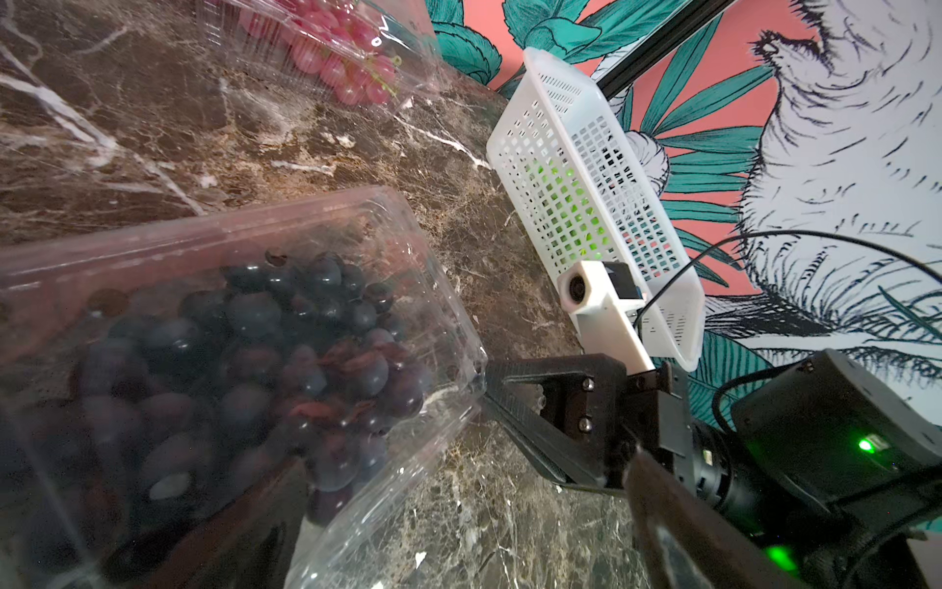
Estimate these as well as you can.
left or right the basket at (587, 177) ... Right
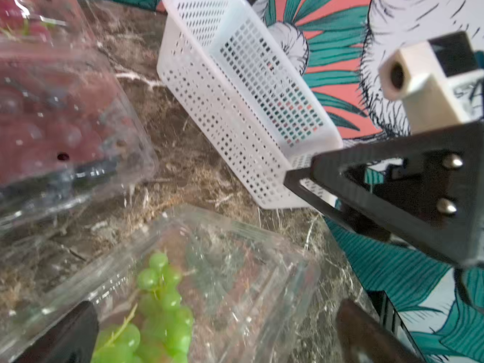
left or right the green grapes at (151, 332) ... Left
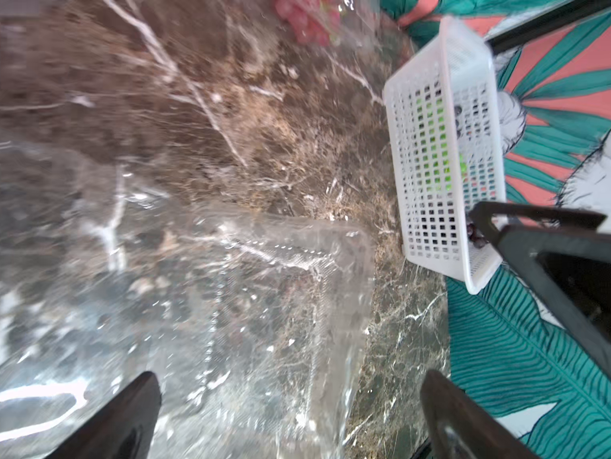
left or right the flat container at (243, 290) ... Left
